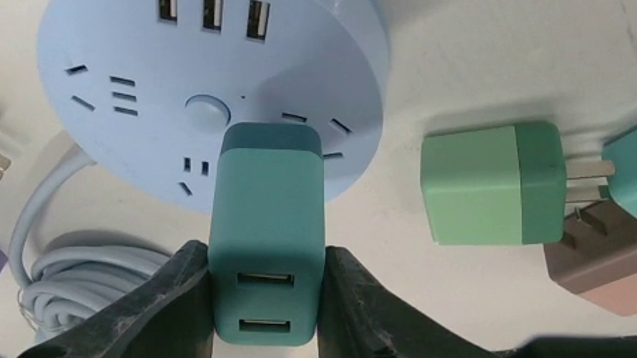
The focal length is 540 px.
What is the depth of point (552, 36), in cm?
15.7
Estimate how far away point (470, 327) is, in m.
0.300
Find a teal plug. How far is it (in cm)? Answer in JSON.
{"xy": [267, 254], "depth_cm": 11.8}
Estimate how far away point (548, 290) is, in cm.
26.0
